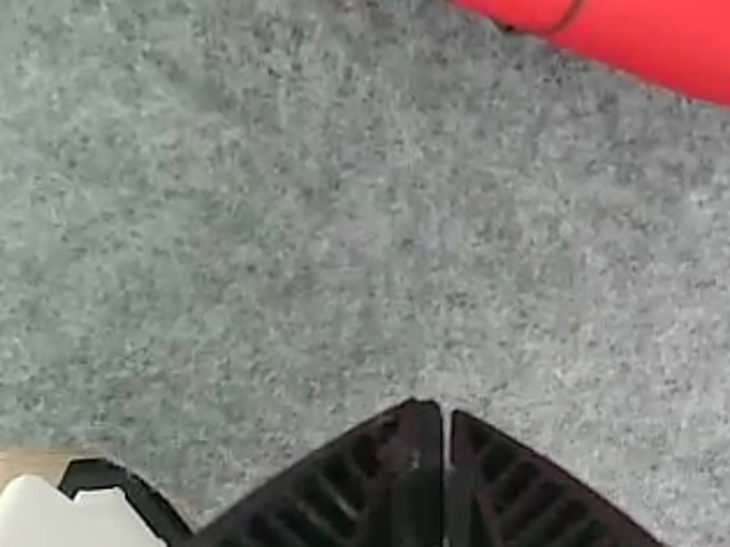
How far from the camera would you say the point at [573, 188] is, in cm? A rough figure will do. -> 24 centimetres
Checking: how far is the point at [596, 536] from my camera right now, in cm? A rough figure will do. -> 11 centimetres
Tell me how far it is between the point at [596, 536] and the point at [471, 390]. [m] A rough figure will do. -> 0.14 metres
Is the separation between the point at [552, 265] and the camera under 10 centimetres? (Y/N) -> N
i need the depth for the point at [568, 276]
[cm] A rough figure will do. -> 24 centimetres
